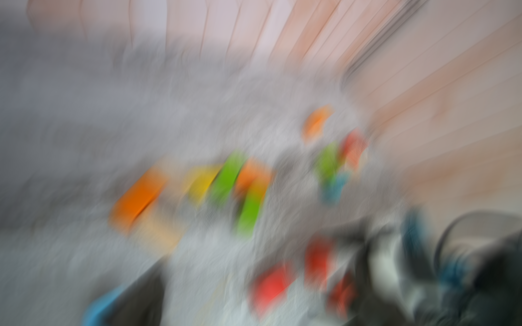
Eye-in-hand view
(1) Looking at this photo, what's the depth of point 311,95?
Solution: It's roughly 0.558 meters from the lens.
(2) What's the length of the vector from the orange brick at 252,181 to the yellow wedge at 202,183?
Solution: They're about 0.089 meters apart.
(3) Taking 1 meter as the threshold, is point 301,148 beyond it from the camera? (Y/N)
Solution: N
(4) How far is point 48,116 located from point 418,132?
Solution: I get 0.918 meters.
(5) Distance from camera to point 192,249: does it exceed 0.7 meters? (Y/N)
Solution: N
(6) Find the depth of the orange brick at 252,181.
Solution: It's roughly 0.326 meters from the lens.
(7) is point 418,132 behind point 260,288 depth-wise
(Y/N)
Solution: Y
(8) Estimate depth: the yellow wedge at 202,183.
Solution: Around 0.287 meters.
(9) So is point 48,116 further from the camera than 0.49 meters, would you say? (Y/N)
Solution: N
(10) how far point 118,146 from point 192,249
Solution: Roughly 0.187 meters in a straight line.
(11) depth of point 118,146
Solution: I'd estimate 0.281 meters.
